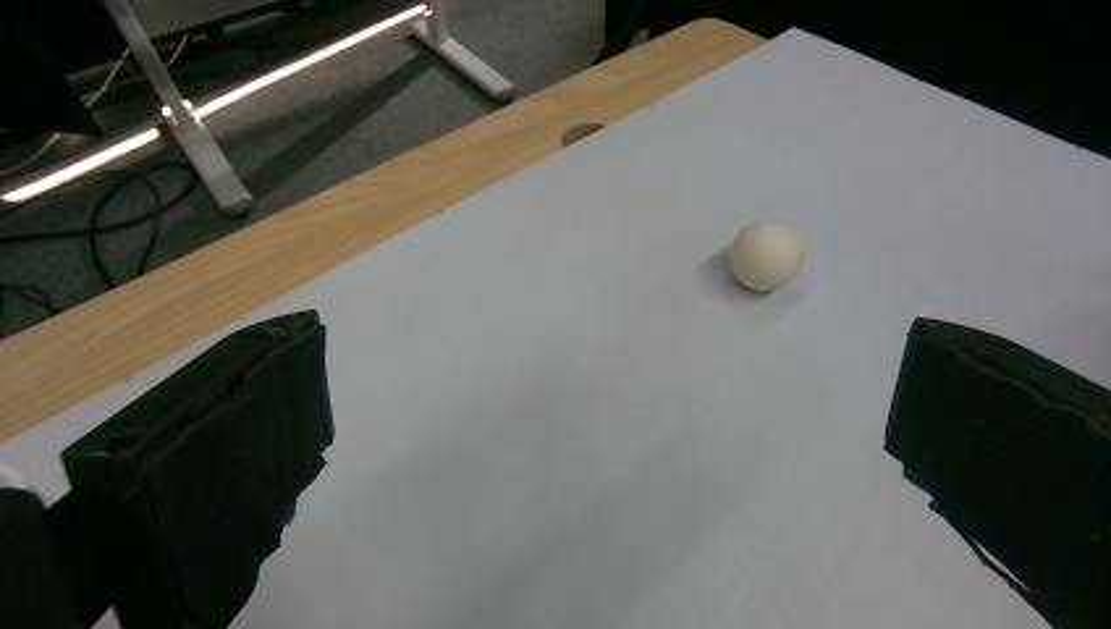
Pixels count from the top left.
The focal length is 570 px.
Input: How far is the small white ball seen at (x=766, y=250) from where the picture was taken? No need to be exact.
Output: 12 inches
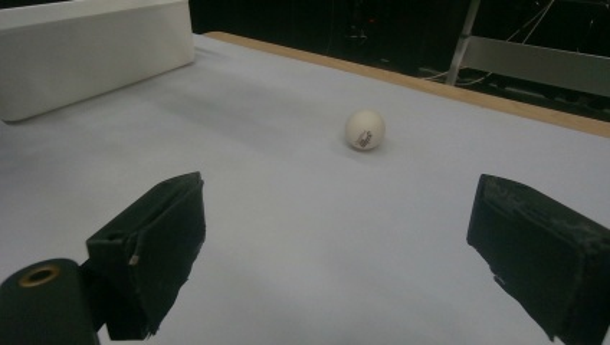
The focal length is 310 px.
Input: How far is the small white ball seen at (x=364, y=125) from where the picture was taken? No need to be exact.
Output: 12 inches
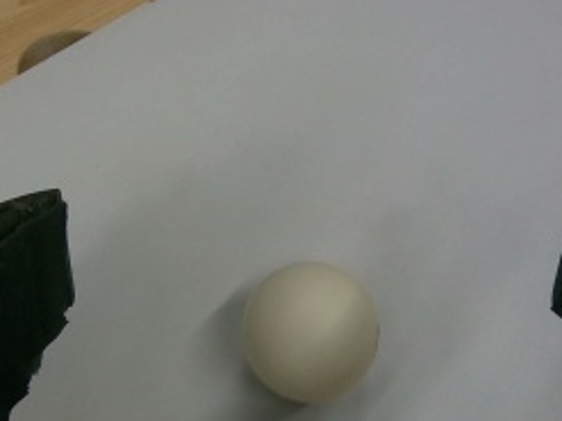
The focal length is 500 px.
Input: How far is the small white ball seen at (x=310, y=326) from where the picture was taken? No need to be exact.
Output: 5 inches
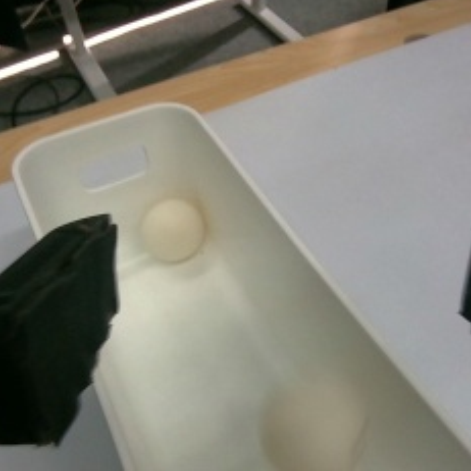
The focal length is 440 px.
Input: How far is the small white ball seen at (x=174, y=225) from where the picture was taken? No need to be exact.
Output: 11 inches
